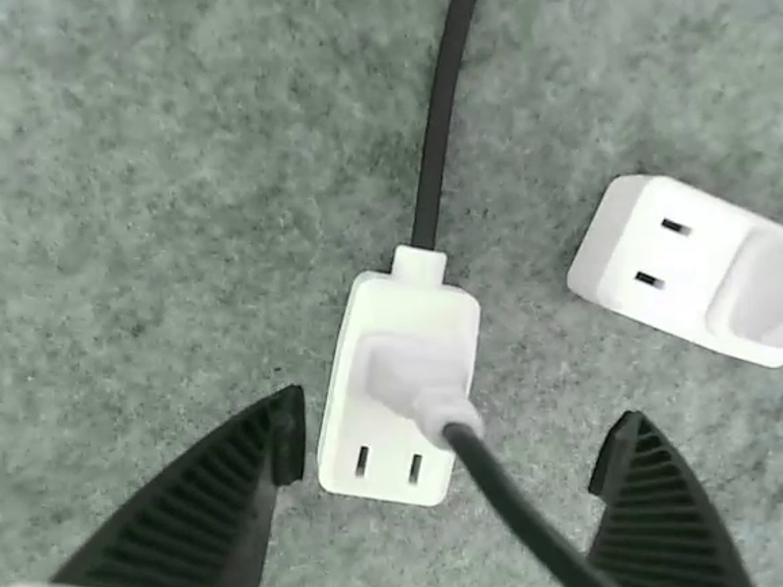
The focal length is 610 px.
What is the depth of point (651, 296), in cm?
13.0
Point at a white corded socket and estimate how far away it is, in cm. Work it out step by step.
Position in the image: (676, 259)
Edges: (670, 332), (722, 200)
Span in pixels = sqrt((722 - 670)**2 + (332 - 200)**2) = 142 px
Actual span ~ 2.9 cm
Depth = focal length * actual span / span in pixels = 610 * 2.9 / 142 = 12.5 cm
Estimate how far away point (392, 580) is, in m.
0.163
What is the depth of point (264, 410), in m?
0.114
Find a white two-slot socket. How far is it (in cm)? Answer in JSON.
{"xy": [375, 455], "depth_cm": 13.2}
